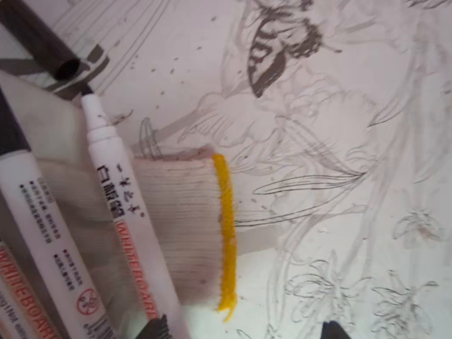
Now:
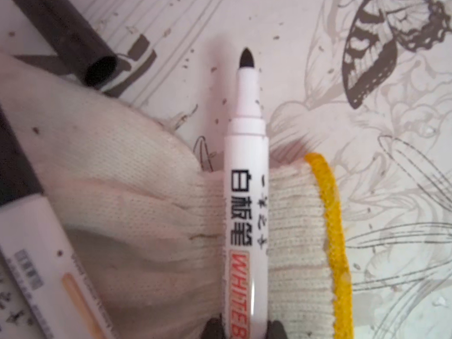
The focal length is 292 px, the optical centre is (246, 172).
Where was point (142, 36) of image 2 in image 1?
[98, 45]
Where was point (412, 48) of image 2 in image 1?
[296, 56]
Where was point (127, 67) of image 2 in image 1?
[87, 68]
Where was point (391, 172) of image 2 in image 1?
[285, 141]
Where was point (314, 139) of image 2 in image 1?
[229, 119]
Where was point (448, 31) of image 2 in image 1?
[321, 45]
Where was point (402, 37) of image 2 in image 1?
[289, 49]
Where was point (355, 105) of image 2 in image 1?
[258, 95]
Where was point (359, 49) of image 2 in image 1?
[259, 56]
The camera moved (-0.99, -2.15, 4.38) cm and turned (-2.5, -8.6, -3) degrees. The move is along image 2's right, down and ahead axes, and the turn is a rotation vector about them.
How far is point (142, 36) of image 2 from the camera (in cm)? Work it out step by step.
In image 1: (98, 45)
Lens distortion: small, but non-square pixels can throw off triangulation
Depth by eye ≈ 10.3 cm
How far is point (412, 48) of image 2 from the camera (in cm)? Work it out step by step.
In image 1: (296, 56)
Lens distortion: small, but non-square pixels can throw off triangulation
Depth by eye ≈ 12.1 cm
